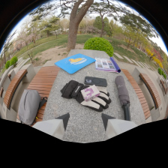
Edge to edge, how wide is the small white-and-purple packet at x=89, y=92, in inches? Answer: 2.9
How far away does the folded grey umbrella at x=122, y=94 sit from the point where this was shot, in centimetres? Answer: 29.9
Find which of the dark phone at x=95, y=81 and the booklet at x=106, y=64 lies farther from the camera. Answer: booklet
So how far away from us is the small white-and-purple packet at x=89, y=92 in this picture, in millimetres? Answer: 292
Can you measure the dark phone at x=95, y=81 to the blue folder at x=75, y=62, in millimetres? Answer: 264
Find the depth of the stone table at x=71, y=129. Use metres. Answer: 0.216
